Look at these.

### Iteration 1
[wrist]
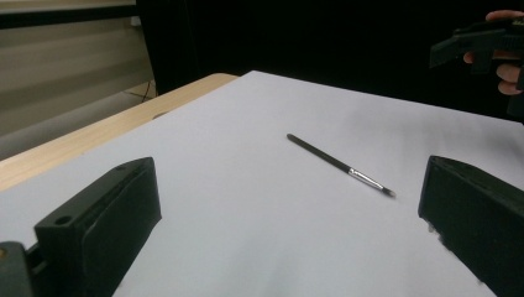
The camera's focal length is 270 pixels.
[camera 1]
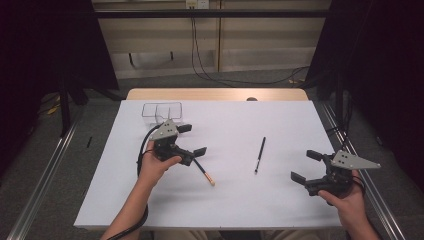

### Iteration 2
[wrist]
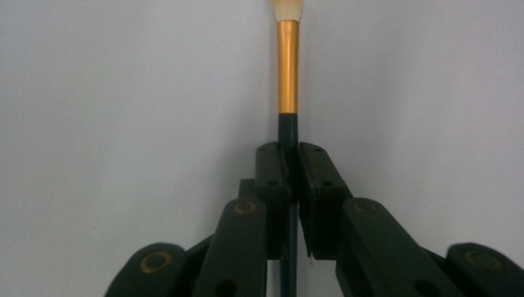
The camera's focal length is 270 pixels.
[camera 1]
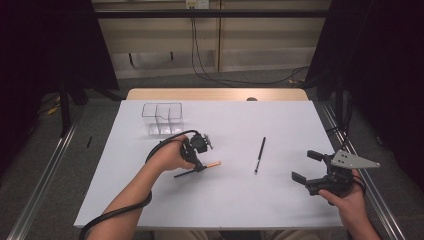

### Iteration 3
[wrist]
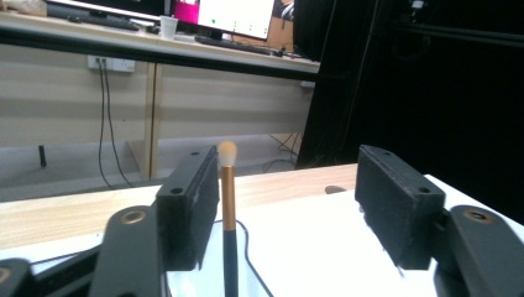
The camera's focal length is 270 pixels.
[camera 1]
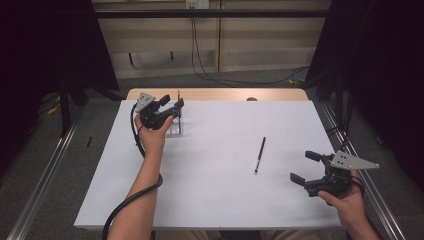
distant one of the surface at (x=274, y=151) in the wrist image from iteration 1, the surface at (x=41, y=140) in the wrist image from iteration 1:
the surface at (x=41, y=140) in the wrist image from iteration 1
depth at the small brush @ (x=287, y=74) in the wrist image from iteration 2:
9.2 cm
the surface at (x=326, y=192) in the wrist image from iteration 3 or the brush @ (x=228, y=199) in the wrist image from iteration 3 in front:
the brush @ (x=228, y=199) in the wrist image from iteration 3
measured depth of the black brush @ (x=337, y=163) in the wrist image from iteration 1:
31.7 cm
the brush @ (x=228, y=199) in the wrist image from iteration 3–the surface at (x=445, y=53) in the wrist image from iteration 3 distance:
137.2 cm
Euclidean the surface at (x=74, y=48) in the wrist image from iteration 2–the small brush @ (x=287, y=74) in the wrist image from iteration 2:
8.0 cm
